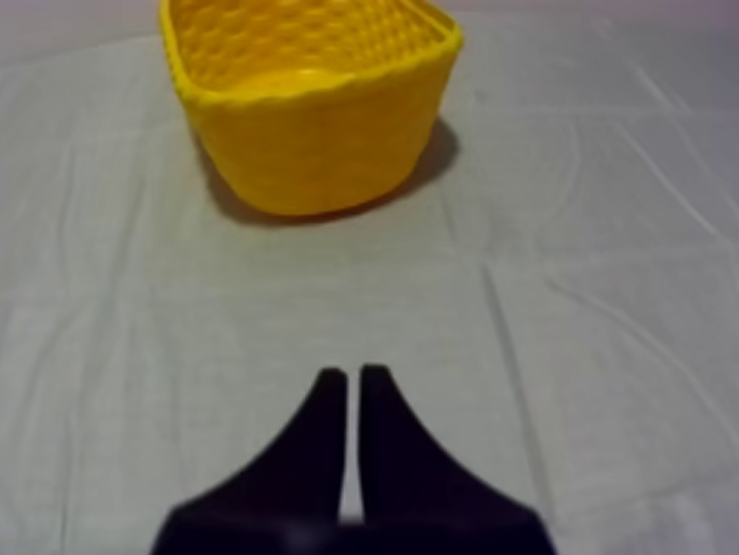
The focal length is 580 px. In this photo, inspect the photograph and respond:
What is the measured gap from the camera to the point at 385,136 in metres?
0.329

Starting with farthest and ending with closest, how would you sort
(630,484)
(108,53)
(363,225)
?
(108,53) > (363,225) > (630,484)

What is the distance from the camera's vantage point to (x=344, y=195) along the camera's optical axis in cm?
35.6

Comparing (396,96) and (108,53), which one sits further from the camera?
(108,53)

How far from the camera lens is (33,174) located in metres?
0.408

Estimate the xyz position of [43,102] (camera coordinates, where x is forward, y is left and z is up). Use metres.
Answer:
(0.481, 0.322, 0.173)

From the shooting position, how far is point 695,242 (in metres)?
0.355

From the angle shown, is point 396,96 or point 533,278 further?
point 533,278

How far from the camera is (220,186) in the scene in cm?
38.9

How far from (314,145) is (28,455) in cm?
23.4

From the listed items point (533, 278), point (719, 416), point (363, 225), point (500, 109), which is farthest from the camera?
point (500, 109)

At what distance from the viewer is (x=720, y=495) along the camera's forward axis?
24.1 cm

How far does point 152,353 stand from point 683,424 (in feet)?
0.966

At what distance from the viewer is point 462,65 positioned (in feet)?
1.626

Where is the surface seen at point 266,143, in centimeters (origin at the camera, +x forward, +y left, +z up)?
(30.6, 5.7, 7.3)

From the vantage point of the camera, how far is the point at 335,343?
0.307m

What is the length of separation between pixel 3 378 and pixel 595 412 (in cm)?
33.7

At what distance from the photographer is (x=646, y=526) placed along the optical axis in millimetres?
235

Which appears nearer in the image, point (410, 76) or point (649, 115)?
point (410, 76)

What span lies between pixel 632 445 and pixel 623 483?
0.023 meters

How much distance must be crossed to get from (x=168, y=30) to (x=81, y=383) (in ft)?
0.739

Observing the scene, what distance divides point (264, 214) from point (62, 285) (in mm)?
143

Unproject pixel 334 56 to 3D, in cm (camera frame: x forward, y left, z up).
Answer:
(46.7, 3.1, 18.9)
